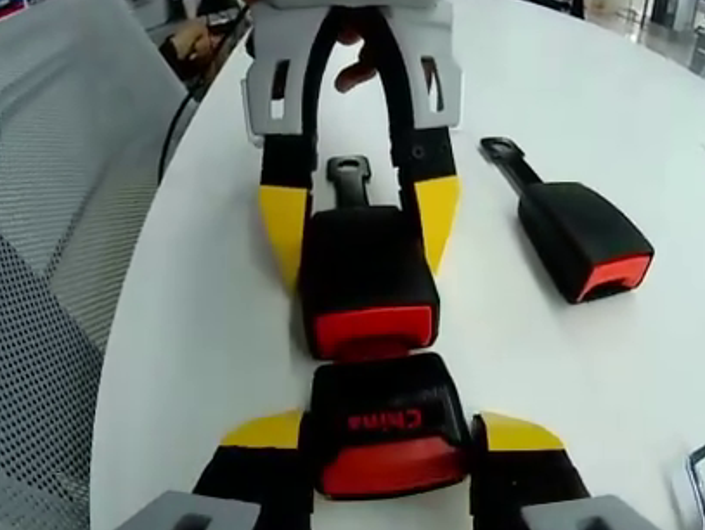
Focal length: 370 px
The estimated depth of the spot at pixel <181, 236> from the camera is 23.1 cm.
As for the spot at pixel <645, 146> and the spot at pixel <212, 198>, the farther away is the spot at pixel <645, 146>.
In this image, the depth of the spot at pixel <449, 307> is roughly 17.9 cm.
